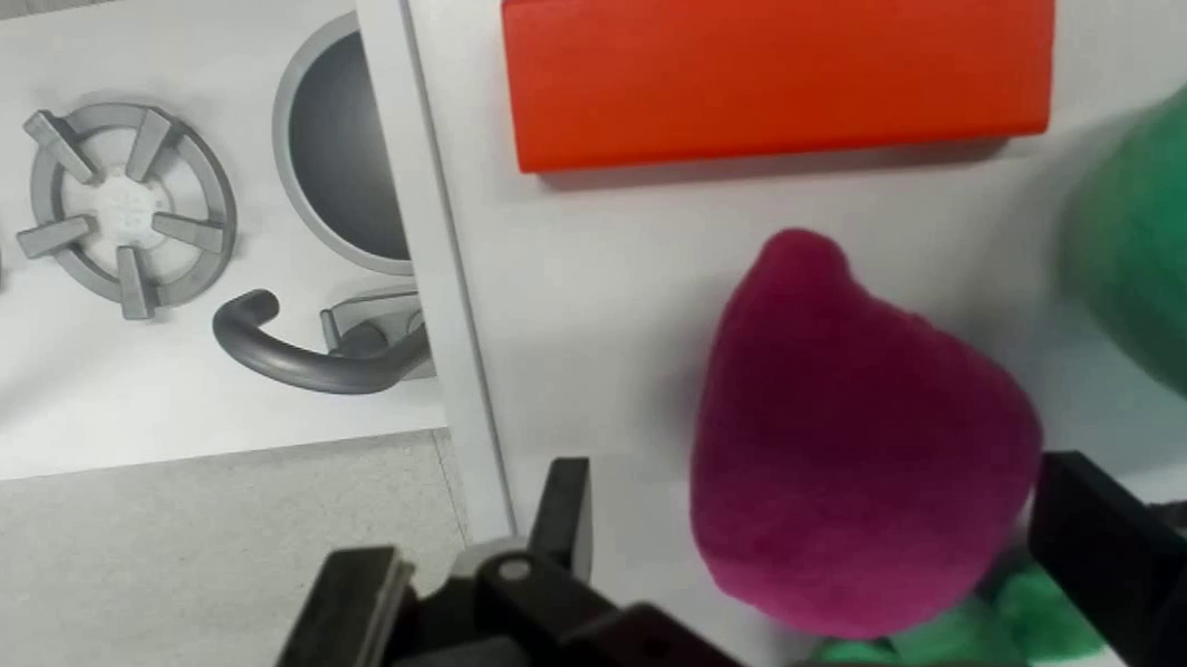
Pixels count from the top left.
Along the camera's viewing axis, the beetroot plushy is 5.2 in out.
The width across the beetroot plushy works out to 2.3 in.
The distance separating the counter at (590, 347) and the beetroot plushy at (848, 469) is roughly 2.4 in.
